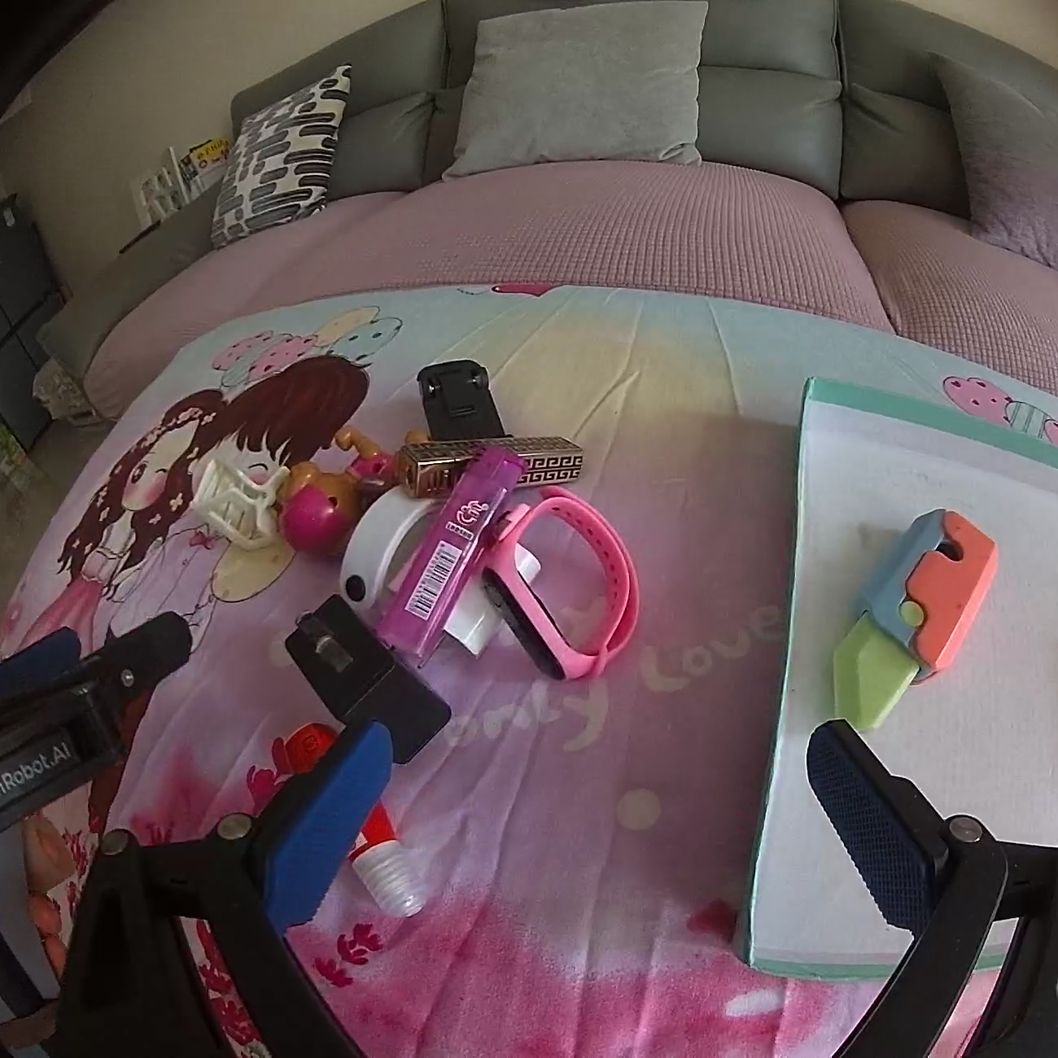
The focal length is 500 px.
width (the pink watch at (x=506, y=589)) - 5.1 centimeters
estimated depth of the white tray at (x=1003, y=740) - 13.6 centimeters
